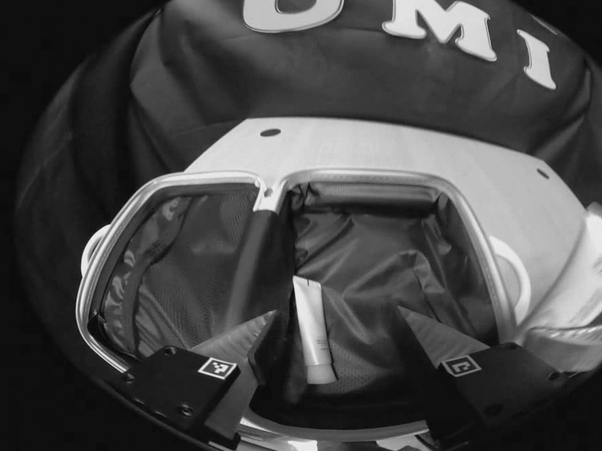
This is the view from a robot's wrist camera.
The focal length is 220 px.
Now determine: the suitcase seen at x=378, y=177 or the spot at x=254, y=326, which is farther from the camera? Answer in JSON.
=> {"answer": "suitcase seen at x=378, y=177"}
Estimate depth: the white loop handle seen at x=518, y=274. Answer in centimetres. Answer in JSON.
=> {"answer_cm": 19.1}
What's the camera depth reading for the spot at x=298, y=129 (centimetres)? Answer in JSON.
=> {"answer_cm": 54.9}
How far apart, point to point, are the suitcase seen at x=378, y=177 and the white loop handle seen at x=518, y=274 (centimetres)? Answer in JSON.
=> {"answer_cm": 27.5}
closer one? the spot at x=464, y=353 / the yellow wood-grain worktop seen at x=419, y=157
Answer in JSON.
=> {"answer": "spot at x=464, y=353"}
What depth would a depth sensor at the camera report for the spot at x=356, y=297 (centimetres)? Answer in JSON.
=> {"answer_cm": 21.0}
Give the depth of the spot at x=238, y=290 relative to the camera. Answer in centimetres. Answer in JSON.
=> {"answer_cm": 16.2}
